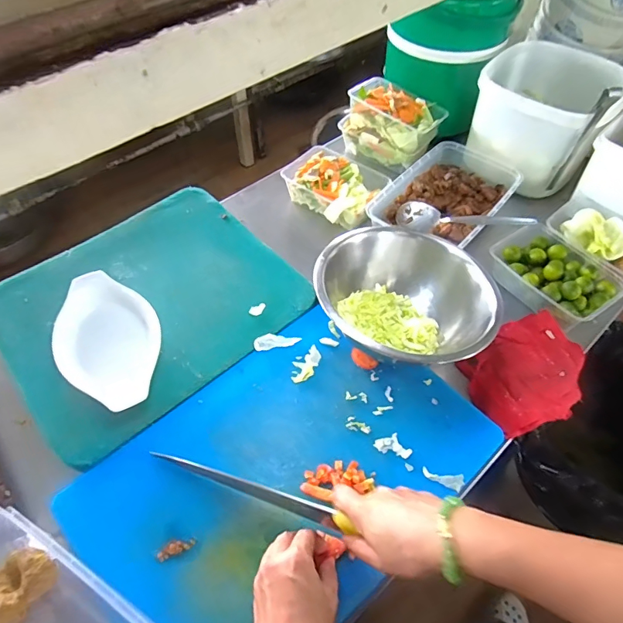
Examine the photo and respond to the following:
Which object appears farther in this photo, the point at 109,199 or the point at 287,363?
the point at 109,199

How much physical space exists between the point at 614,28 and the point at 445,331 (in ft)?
1.98

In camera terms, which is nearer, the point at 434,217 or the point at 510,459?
the point at 434,217

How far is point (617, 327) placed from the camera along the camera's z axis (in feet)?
3.29

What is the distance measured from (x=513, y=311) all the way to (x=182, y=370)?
48.7 cm

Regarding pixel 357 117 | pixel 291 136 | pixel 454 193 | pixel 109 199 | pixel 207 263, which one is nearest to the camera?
pixel 207 263

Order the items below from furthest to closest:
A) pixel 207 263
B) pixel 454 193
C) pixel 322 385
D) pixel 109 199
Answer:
1. pixel 109 199
2. pixel 454 193
3. pixel 207 263
4. pixel 322 385

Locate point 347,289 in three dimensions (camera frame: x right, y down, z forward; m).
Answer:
(0.055, -0.034, 0.689)

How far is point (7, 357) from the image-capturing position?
1.964ft

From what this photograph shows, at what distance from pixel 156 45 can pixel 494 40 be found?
0.89m

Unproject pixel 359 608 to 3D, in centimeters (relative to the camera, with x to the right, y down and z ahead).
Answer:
(4.8, 29.3, 44.3)

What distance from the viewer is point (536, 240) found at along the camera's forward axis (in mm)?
704

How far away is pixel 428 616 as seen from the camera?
1.06 meters

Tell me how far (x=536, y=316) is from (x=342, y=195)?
0.36m

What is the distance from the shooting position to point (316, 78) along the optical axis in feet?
6.48

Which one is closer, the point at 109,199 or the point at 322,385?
the point at 322,385

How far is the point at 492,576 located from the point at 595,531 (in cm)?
66.5

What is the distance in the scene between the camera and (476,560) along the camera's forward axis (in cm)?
33.2

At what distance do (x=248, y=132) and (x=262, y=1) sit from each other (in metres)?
2.06

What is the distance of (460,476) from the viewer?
0.51 metres

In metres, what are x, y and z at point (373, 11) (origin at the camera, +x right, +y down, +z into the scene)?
(0.024, -0.114, 0.171)

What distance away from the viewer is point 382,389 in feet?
1.88

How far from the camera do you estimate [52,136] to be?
4.69 inches
